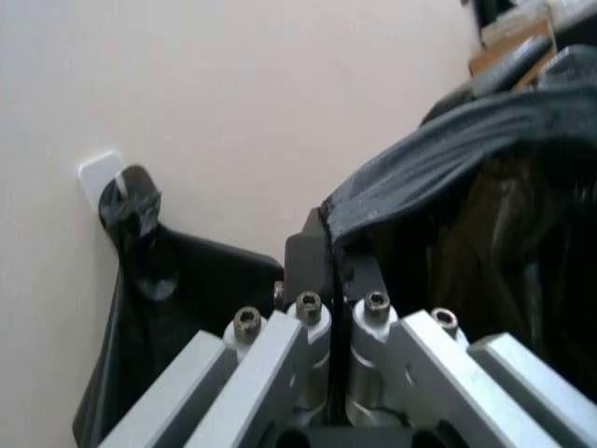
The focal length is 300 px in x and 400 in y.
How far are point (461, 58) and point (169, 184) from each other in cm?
144.1

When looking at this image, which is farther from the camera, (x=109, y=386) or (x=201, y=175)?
(x=201, y=175)

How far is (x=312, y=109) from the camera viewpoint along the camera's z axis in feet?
2.114

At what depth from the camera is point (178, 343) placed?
0.359m

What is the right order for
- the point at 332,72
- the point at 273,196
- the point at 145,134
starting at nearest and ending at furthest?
the point at 145,134 → the point at 273,196 → the point at 332,72

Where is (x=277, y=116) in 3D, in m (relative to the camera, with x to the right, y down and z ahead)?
(-0.037, -0.155, 0.572)

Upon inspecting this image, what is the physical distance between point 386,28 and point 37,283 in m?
0.968

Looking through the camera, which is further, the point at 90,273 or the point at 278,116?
the point at 278,116

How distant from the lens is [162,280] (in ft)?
1.193

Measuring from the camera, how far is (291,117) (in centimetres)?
59.8

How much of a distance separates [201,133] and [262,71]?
172 millimetres

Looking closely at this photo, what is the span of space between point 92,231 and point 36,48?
0.529 ft

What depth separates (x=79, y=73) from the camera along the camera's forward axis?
0.357 metres

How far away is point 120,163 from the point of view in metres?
0.372

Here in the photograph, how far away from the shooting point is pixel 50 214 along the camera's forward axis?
0.320m

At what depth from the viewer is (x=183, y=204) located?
1.387 feet

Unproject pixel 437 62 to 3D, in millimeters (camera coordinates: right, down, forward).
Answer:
(545, -480, 1179)

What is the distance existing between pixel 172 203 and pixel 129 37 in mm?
175

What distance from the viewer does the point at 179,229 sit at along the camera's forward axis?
414 mm

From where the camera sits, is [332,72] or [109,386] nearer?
[109,386]

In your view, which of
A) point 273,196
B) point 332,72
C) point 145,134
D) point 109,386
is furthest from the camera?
point 332,72

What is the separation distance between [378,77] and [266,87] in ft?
1.405

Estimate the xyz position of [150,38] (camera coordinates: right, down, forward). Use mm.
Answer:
(-206, -197, 423)
